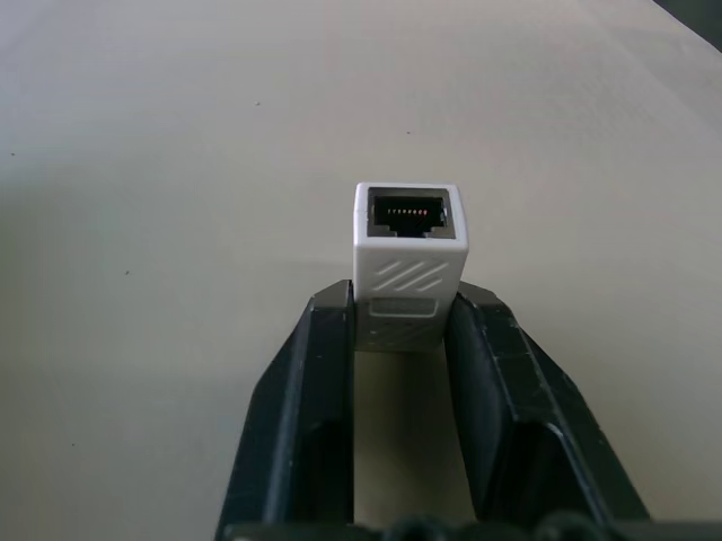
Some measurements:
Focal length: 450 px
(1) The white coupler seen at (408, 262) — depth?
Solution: In this image, the depth of the white coupler seen at (408, 262) is roughly 8.1 centimeters.
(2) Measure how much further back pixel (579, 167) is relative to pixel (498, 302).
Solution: Pixel (579, 167) is farther from the camera than pixel (498, 302) by 7.2 centimeters.
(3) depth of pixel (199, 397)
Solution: The distance between the lens and pixel (199, 397) is 9.5 centimeters.
